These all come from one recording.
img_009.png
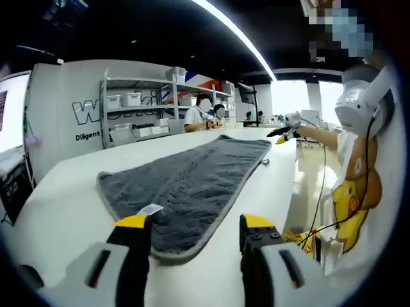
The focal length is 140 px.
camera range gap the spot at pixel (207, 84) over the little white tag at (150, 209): 421 centimetres
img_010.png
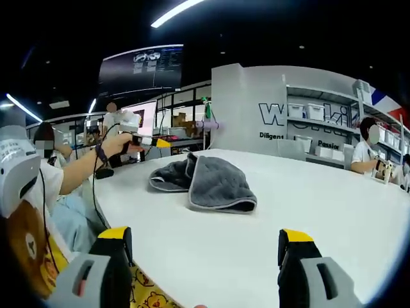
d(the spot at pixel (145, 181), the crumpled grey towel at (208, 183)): 26 centimetres
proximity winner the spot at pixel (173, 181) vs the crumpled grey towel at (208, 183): the crumpled grey towel at (208, 183)
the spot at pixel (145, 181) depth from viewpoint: 46 centimetres
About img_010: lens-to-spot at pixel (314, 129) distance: 183 centimetres
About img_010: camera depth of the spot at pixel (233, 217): 27 centimetres
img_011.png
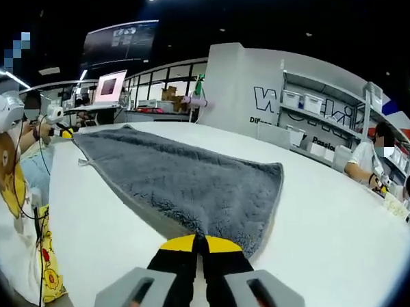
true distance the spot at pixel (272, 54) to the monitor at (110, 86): 283 centimetres
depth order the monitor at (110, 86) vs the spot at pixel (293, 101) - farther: the spot at pixel (293, 101)
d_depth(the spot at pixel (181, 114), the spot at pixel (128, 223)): 270 centimetres
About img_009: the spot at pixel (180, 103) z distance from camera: 343 centimetres
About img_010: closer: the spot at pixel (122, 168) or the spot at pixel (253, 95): the spot at pixel (122, 168)
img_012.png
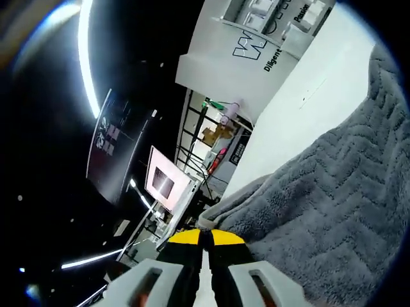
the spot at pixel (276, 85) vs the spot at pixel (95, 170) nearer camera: the spot at pixel (95, 170)
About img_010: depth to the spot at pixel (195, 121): 259 centimetres
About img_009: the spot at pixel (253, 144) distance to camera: 64 centimetres
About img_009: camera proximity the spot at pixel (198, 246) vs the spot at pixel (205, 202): the spot at pixel (198, 246)
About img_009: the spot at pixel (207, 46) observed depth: 278 centimetres
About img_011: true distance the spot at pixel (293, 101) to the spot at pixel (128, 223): 226 centimetres
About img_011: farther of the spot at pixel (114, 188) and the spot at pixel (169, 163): the spot at pixel (169, 163)
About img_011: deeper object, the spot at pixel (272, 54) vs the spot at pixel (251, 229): the spot at pixel (272, 54)
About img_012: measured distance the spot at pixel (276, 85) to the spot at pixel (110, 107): 237 centimetres
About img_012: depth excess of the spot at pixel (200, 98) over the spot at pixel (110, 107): 282 centimetres
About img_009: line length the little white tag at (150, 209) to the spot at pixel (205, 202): 8 centimetres
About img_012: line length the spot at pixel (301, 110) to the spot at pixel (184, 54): 292 centimetres
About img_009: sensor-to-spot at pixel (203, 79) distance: 420 centimetres
